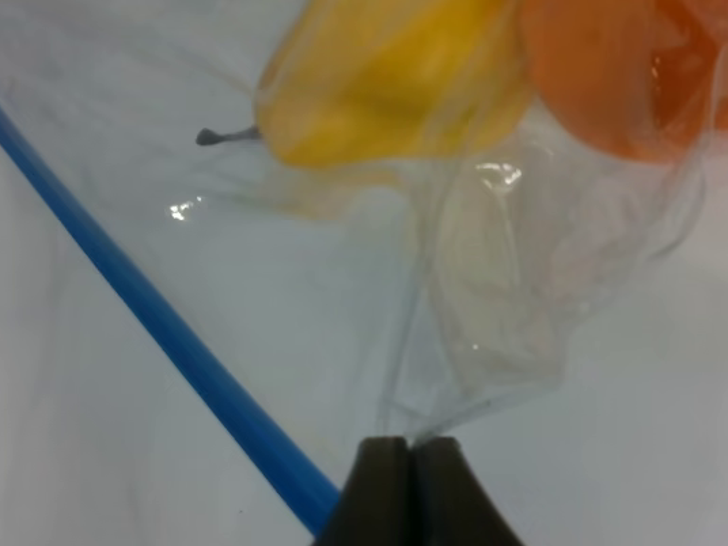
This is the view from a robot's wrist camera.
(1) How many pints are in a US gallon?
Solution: 8 pints
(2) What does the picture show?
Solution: A dark gripper is at a clear plastic bag with a yellow item and an orange item in it, beside a long blue strip on a pale surface.
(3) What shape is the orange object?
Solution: Round
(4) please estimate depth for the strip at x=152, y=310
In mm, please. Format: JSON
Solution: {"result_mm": 299}
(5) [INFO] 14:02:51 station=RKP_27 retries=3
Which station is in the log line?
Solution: The station is RKP_27.
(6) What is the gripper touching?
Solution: Clear plastic film
